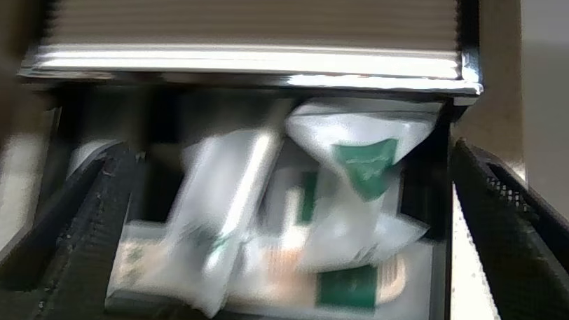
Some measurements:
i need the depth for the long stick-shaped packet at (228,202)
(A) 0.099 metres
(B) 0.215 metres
B
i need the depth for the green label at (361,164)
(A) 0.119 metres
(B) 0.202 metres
B
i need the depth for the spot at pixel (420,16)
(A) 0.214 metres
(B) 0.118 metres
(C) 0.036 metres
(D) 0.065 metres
A
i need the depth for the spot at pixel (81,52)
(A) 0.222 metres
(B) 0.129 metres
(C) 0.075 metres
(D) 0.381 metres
A
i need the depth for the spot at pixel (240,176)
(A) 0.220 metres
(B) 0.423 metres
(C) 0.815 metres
A
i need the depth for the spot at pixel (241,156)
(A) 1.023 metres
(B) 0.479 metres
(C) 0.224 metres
C
